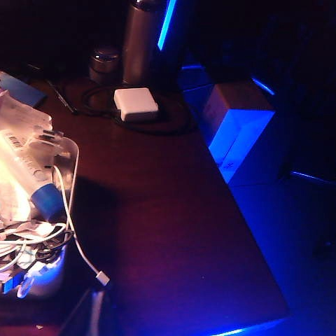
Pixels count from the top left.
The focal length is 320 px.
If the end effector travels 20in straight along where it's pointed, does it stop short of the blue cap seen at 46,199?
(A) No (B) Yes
(A)
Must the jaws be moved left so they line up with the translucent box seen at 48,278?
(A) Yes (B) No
(A)
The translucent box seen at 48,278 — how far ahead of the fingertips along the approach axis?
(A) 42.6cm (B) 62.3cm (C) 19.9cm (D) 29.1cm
(C)
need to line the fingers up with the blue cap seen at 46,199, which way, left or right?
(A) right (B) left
(B)
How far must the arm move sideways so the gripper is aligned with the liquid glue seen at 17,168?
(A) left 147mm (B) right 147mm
(A)
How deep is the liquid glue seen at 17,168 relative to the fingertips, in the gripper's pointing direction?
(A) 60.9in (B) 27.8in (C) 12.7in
(C)
